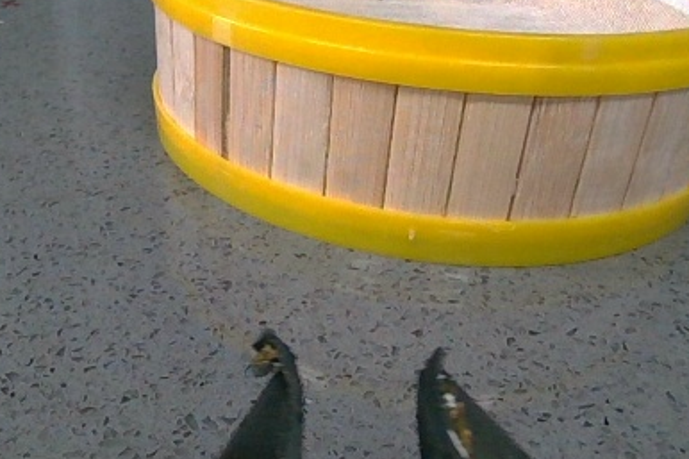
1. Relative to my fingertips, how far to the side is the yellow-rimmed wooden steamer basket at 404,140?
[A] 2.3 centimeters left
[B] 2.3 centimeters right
[B]
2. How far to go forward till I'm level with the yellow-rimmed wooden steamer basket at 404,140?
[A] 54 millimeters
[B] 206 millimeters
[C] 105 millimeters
[C]
